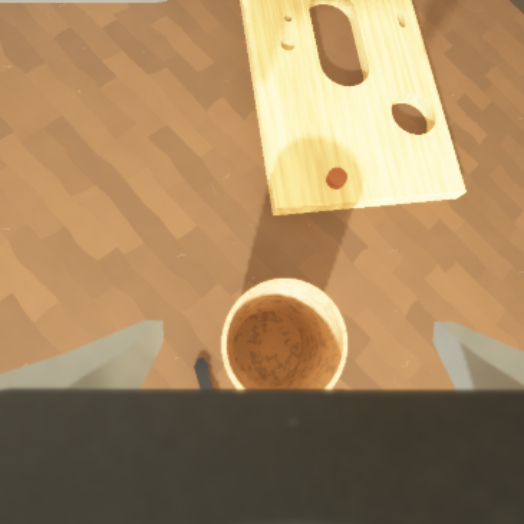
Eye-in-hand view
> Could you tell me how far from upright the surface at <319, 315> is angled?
3°
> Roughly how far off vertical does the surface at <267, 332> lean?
90°
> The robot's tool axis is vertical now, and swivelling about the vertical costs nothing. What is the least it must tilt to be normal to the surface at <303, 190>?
0°
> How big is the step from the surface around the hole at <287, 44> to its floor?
6 millimetres
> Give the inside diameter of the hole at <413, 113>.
34 millimetres
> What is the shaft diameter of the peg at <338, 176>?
13 millimetres
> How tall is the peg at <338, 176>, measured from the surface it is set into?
7 millimetres
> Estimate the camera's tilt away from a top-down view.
14°
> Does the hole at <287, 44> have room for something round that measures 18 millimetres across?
no
